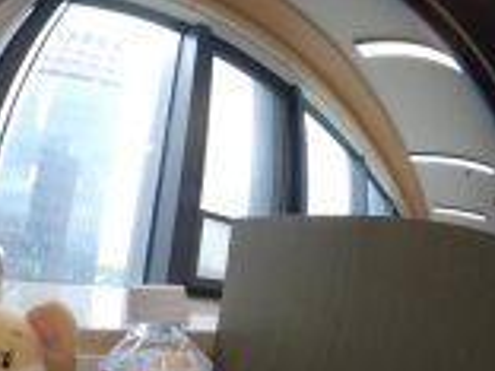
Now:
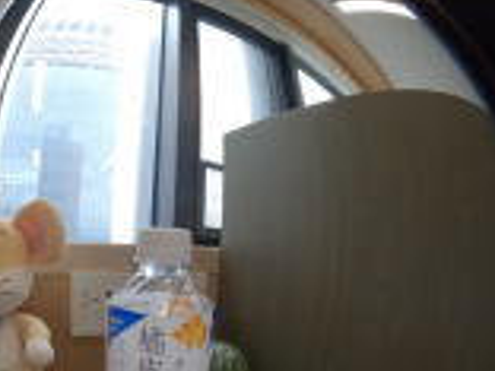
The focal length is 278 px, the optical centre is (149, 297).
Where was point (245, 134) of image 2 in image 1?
[253, 227]
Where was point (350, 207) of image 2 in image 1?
[345, 330]
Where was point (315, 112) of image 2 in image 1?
[333, 225]
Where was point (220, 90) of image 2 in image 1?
[226, 134]
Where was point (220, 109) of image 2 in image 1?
[224, 155]
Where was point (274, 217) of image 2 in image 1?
[273, 318]
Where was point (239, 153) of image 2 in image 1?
[248, 244]
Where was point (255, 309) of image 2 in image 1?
out of view
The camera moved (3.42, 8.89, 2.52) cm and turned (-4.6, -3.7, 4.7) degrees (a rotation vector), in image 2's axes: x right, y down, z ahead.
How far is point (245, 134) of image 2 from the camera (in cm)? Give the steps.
In image 1: (253, 227)
Lens distortion: too large to triangulate
Depth by eye ≈ 34.1 cm
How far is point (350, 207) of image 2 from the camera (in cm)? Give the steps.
In image 1: (345, 330)
Lens distortion: too large to triangulate
Depth by eye ≈ 21.2 cm
